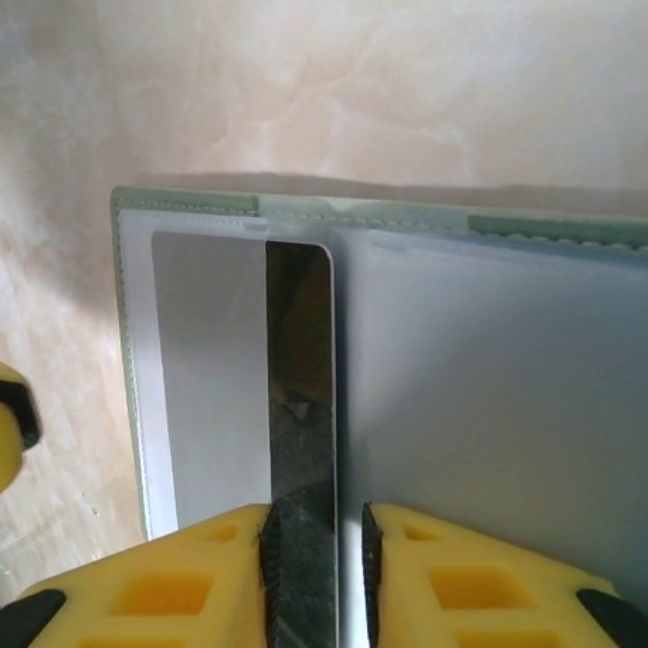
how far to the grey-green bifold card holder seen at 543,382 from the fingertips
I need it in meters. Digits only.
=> 0.044
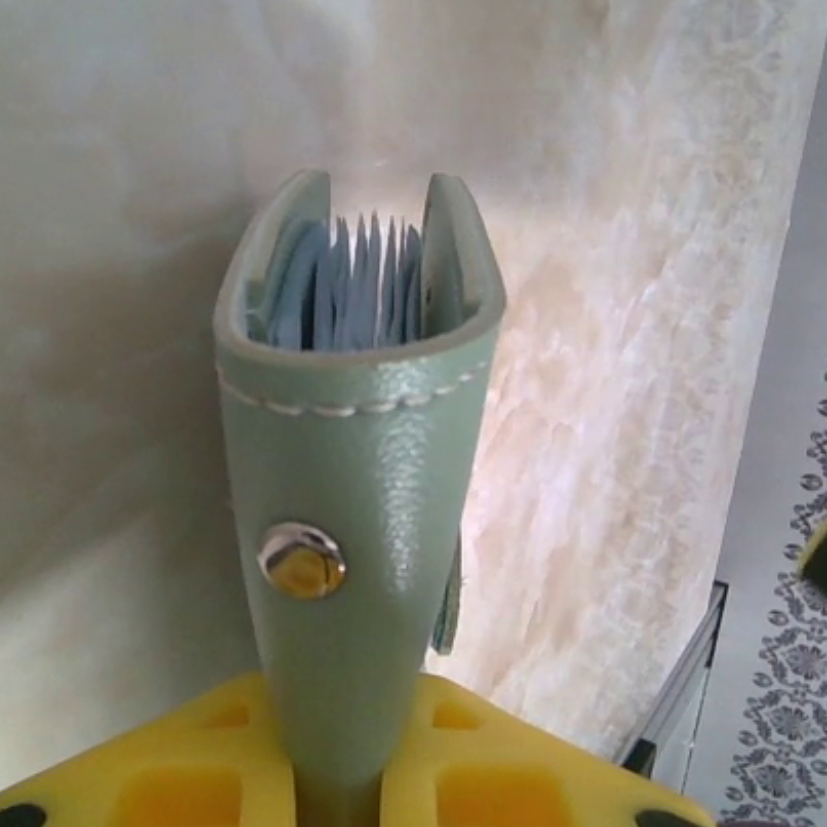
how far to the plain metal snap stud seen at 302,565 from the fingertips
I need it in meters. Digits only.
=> 0.041
